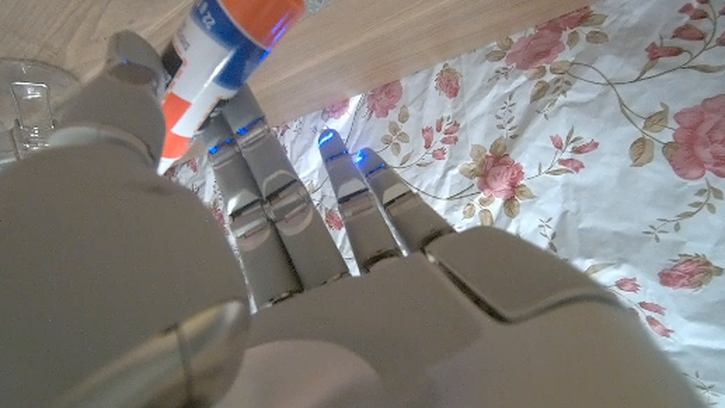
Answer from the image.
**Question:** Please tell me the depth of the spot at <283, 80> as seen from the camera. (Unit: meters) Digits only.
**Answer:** 0.398

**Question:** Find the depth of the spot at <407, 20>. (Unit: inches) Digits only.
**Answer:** 13.2

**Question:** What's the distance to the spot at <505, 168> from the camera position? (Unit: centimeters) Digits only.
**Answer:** 44.2

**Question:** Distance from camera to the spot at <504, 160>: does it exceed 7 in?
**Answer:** Yes.

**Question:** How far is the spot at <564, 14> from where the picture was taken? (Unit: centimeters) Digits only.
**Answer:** 42.9

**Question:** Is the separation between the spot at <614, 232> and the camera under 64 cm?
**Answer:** Yes.

